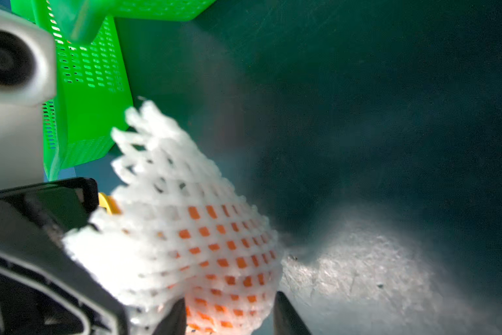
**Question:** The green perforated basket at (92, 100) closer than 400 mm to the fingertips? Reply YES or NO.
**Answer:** YES

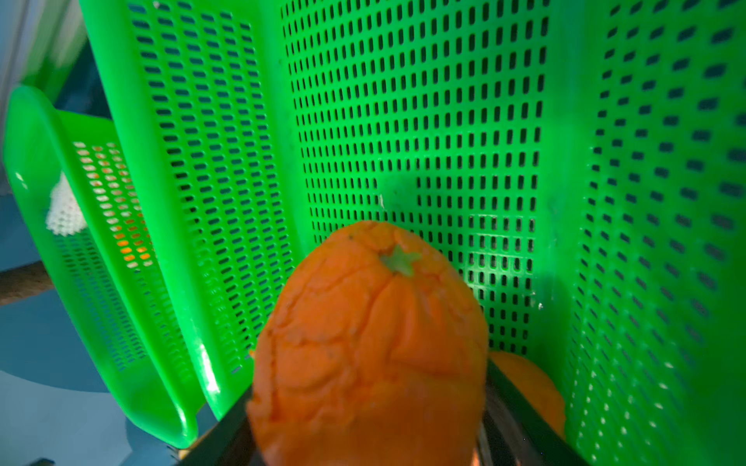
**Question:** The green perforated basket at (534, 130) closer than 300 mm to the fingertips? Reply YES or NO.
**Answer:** YES

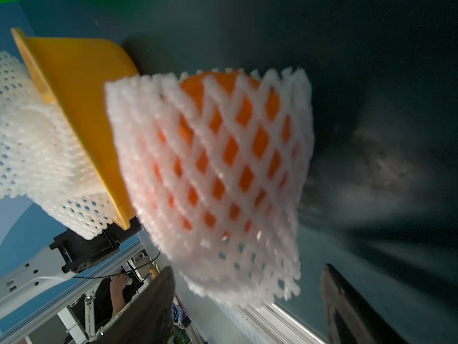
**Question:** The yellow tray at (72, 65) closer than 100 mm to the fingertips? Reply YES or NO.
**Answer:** NO

